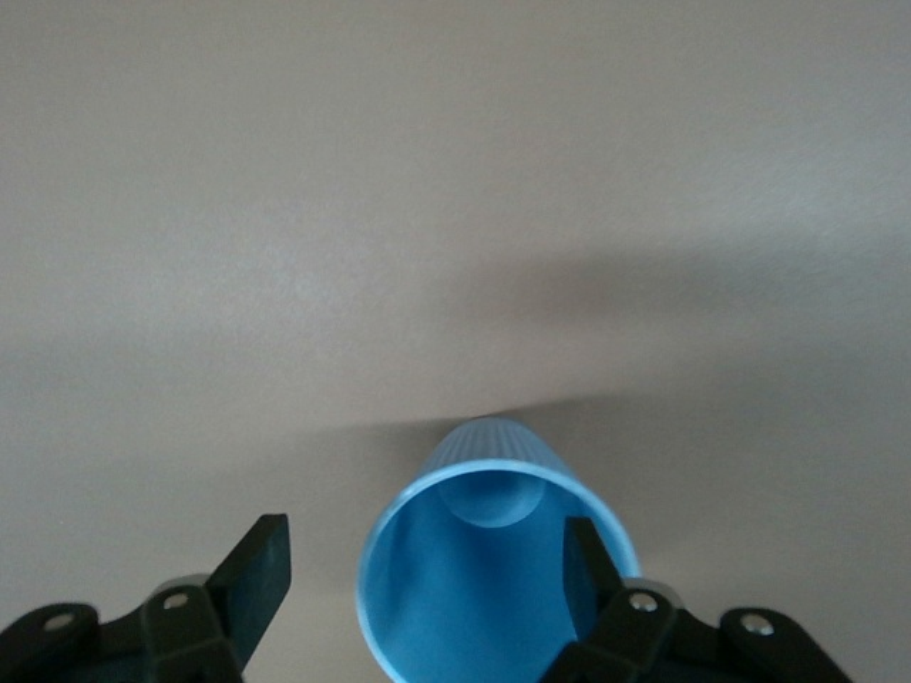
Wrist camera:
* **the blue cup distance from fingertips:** 5.7 centimetres
